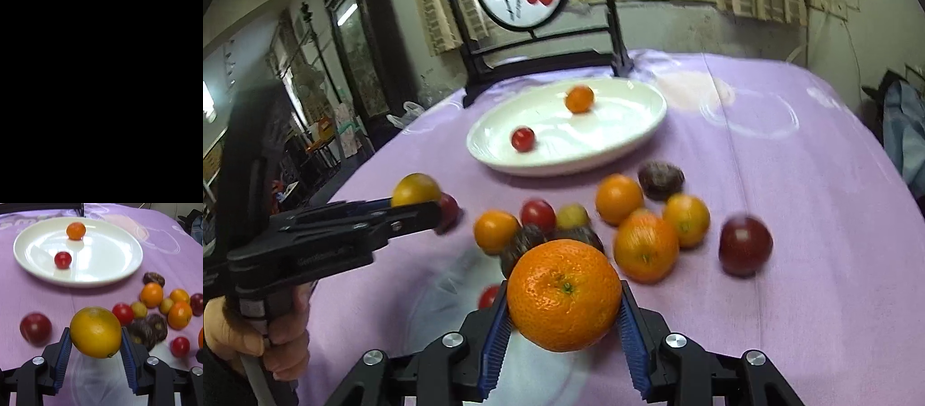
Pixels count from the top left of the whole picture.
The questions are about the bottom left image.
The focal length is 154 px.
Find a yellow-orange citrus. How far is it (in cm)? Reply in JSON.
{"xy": [95, 331], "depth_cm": 9.8}
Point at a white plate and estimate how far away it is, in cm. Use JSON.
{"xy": [111, 259], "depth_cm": 30.3}
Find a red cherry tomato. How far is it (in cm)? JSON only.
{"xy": [62, 259], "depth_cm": 24.5}
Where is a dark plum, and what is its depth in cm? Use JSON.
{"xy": [35, 329], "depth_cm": 15.5}
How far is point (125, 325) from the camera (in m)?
0.200
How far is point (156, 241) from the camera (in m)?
0.401
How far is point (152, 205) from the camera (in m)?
1.050
